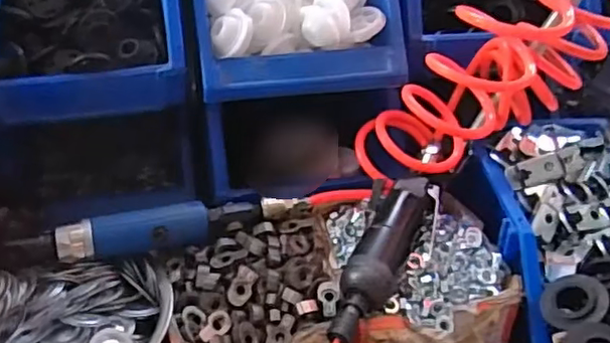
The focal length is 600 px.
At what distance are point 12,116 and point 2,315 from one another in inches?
7.95

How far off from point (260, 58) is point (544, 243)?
0.976 ft

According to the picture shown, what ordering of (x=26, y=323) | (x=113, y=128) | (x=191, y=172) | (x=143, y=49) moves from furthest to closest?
(x=113, y=128) > (x=191, y=172) > (x=143, y=49) > (x=26, y=323)

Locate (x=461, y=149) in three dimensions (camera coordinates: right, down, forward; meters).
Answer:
(0.145, -0.022, 0.579)

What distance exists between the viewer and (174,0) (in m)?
0.539

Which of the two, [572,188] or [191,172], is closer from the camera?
[572,188]

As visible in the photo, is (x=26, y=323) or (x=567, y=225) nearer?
(x=26, y=323)

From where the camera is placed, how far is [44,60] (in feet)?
1.800

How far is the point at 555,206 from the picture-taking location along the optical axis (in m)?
0.539

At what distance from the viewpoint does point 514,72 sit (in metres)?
0.543

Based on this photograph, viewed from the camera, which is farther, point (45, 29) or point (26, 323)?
point (45, 29)

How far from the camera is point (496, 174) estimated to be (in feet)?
1.853

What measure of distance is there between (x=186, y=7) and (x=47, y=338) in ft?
1.040

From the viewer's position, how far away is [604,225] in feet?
1.770

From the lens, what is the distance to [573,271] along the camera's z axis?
1.619 ft

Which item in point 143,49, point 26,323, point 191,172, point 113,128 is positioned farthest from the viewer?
point 113,128

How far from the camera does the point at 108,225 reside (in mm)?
487

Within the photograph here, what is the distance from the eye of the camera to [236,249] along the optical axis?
0.513 m

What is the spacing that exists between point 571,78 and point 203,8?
340 mm

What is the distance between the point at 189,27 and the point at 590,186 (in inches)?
15.20

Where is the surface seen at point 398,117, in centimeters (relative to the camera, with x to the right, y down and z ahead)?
(9.0, -5.4, 59.6)

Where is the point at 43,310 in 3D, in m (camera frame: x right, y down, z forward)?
(-0.195, 0.104, 0.436)

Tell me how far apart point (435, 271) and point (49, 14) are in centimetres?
43.7
